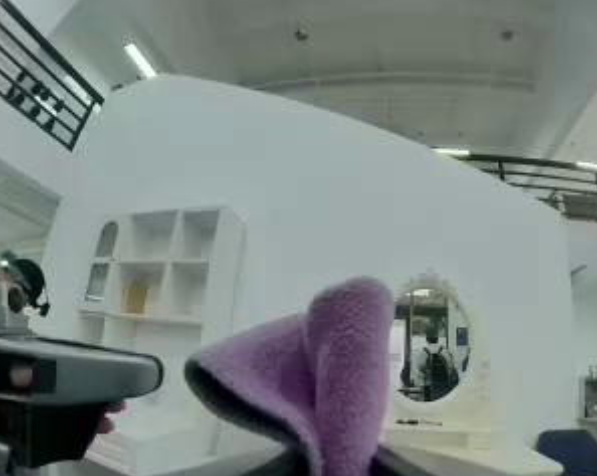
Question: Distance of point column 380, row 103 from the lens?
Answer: approximately 5.56 m

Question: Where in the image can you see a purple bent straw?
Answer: purple bent straw not found

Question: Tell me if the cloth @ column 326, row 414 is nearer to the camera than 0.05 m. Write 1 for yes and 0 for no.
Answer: 0

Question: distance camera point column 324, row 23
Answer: approximately 4.43 m

